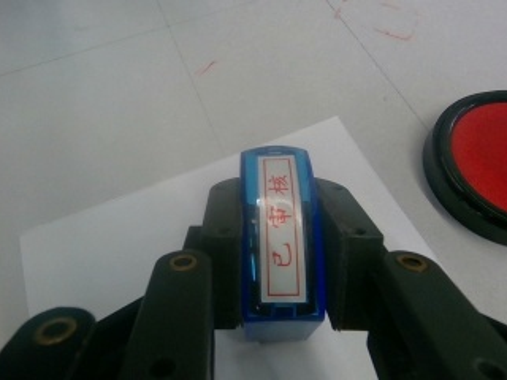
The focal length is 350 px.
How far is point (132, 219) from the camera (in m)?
0.14
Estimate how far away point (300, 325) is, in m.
0.09
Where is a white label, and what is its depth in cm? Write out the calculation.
Pixel: (281, 217)
Edge pixels: (281, 157), (283, 301)
Span in pixels = √((283 − 281)² + (301 − 157)²) = 144 px
Physical span ≈ 3.8 cm
Distance from the camera = focal length × physical span ÷ span in pixels = 350 × 3.8 ÷ 144 = 9.2 cm
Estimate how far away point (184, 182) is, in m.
0.15
